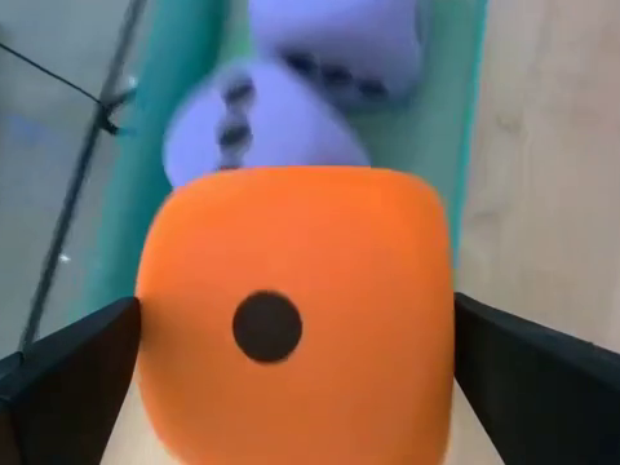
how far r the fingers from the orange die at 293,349 1.4 centimetres
